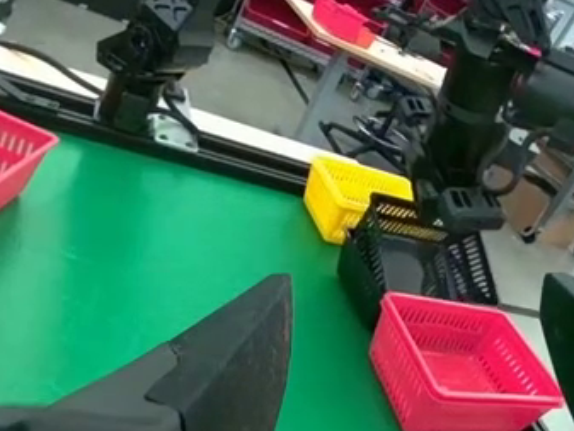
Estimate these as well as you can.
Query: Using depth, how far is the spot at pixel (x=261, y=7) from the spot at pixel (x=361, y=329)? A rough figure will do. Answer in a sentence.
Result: It comes to 3.74 m.
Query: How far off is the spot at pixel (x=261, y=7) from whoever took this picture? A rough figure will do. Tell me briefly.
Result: 3.90 m or so.
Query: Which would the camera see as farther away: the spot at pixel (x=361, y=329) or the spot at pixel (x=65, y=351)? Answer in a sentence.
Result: The farther one is the spot at pixel (x=361, y=329).
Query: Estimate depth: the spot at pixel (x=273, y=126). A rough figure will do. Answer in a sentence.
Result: I'd say 3.11 m.
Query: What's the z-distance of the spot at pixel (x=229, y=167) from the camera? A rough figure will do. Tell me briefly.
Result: Close to 0.66 m.
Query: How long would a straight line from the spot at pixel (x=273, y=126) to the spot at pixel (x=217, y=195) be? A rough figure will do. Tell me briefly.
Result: Close to 2.54 m.
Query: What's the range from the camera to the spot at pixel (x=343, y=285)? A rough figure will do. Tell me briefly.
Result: Roughly 0.57 m.
